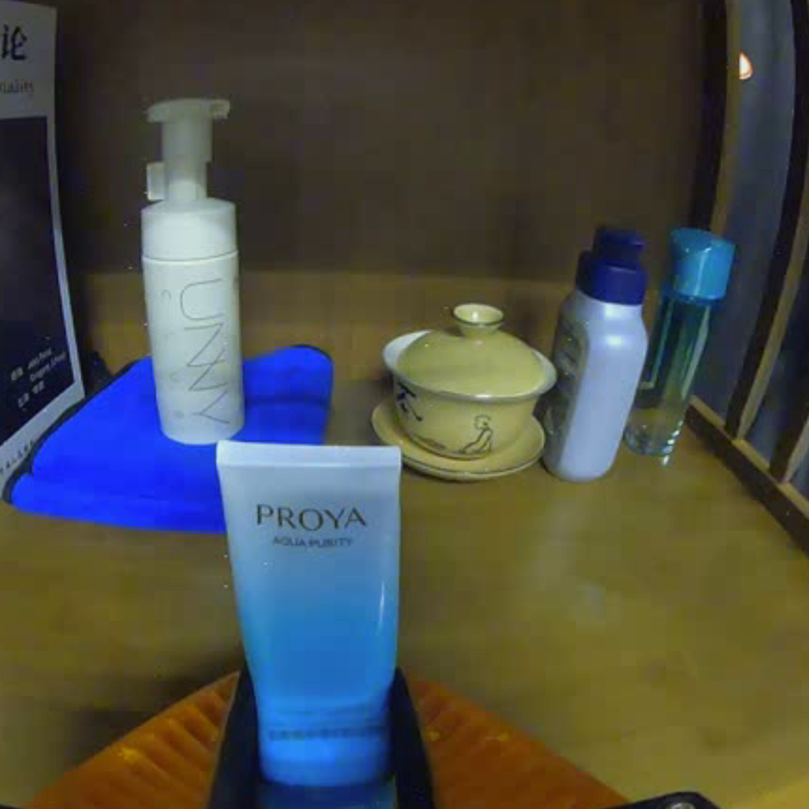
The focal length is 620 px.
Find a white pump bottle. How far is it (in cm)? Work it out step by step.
Pixel: (192, 292)
Endpoints: (141, 275), (237, 269)
Size in pixels = √((237 - 141)² + (275 - 269)²) = 96 px
True size ≈ 4.1 cm
Depth = focal length × true size / size in pixels = 620 × 4.1 / 96 = 26.5 cm
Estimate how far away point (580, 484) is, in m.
0.28
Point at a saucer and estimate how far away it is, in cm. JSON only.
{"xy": [460, 467], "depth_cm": 27.3}
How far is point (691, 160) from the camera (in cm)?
30.7
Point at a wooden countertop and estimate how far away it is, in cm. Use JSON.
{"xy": [642, 638], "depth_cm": 19.4}
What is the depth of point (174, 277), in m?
0.24
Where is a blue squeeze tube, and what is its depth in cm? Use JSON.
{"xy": [315, 619], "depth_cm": 12.2}
